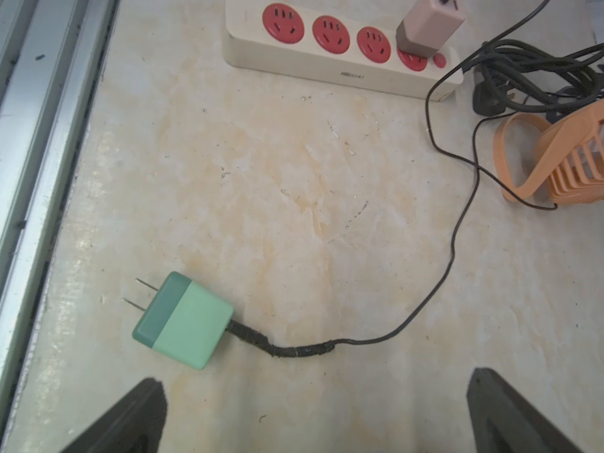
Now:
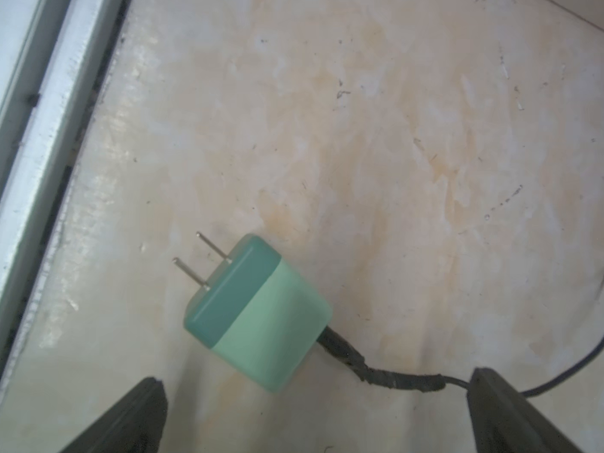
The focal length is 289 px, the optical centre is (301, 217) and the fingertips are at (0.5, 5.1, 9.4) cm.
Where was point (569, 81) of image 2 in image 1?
[384, 129]
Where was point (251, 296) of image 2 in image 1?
[174, 307]
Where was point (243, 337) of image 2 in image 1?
[173, 335]
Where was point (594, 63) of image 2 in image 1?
[399, 114]
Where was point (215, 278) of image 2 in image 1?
[150, 304]
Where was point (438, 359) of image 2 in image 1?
[334, 333]
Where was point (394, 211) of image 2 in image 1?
[277, 238]
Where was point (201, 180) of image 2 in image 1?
[137, 248]
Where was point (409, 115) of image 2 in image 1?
[274, 176]
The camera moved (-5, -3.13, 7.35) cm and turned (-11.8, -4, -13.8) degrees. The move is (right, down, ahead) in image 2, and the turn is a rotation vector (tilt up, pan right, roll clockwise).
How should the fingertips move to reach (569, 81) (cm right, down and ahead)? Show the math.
In image 1: (384, 129)
Lens distortion: small
With the camera's turn undone = (384, 129) rotated by (11.8, 4, 13.8) degrees = (443, 84)
Disparity in x = 443 - 569 = -126 px
Pixels from centre = 443 - 301 = 142 px
Depth = (focal length * move right - pixels from centre * move ahead) / disparity = (289 * (-5) - 142 * 7.35) / (-126) = (-1445 - 1043.7) / (-126) = -2488.7 / (-126) = 19.8 cm
Right of the camera ~ 18.5 cm
Down from the camera ~ -8.7 cm
From the fingertips = (right, down, depth) - fingertips = (18.5, -8.7, 19.8) - (0.5, 5.1, 9.4) = (18.0, -13.8, 10.4) cm
Between the fingers? no
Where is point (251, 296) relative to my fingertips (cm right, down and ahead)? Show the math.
In image 1: (174, 307)
Lens distortion: small
With the camera's turn undone = (174, 307) rotated by (11.8, 4, 13.8) degrees = (191, 216)
Disparity in y = 216 - 296 = -80 px
Pixels from centre = 216 - 217 = -1 px
Depth = (focal length * move down - pixels from centre * move ahead) / disparity = (289 * (-3.13) - (-1) * 7.35) / (-80) = (-904.57 - (-7.35)) / (-80) = -897.22 / (-80) = 11.2 cm
Right of the camera ~ -1.9 cm
Down from the camera ~ 2.8 cm
From the fingertips = (right, down, depth) - fingertips = (-1.9, 2.8, 11.2) - (0.5, 5.1, 9.4) = (-2.4, -2.3, 1.8) cm
Between the fingers? no
